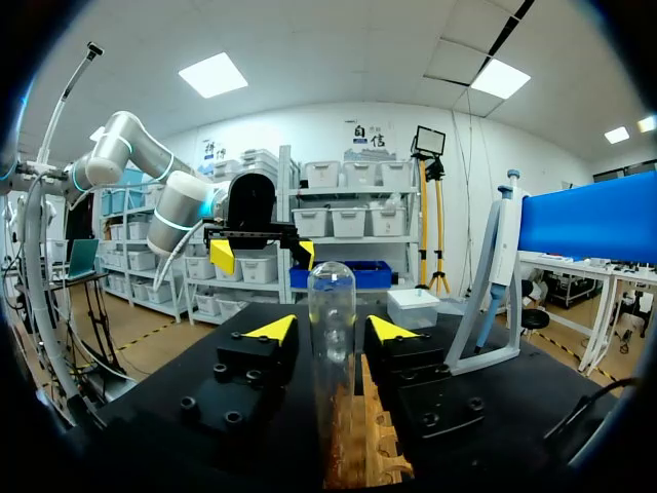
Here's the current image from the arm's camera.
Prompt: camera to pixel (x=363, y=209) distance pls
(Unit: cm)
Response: 167.9

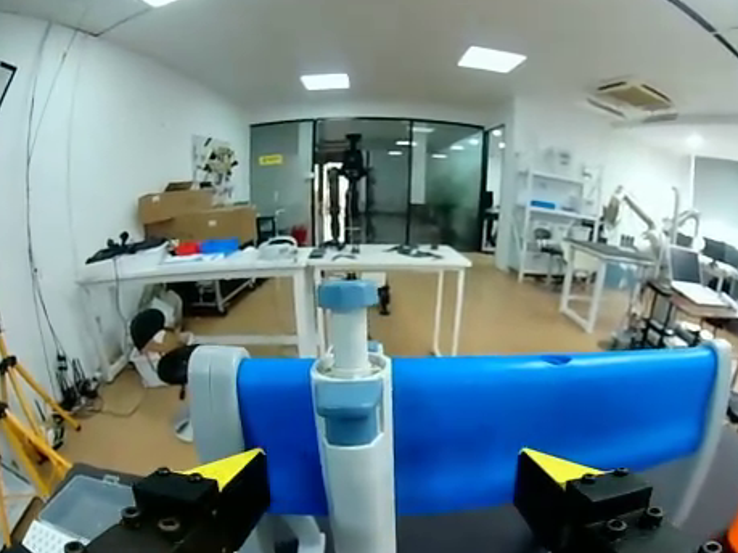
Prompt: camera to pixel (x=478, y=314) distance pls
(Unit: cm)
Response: 299.5

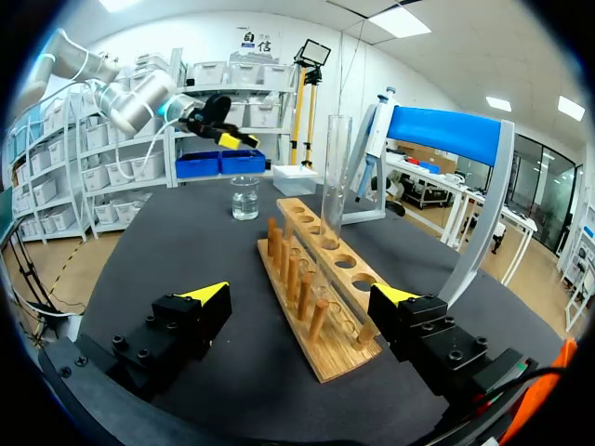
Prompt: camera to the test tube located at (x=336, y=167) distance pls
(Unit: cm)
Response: 16.8

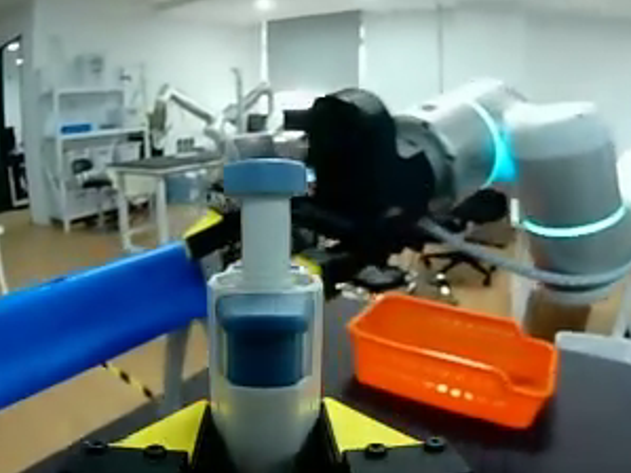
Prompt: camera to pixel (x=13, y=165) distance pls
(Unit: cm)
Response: 486.3

